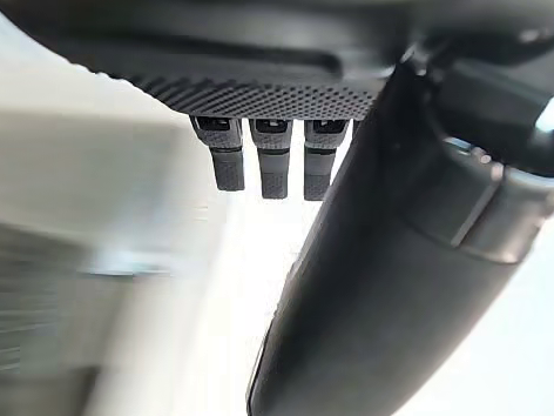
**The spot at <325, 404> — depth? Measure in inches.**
2.8

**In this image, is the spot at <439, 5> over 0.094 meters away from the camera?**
no

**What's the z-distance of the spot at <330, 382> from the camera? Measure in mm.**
66

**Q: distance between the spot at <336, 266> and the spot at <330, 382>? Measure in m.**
0.026

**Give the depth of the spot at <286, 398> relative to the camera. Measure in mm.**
72

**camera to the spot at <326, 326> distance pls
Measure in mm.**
60

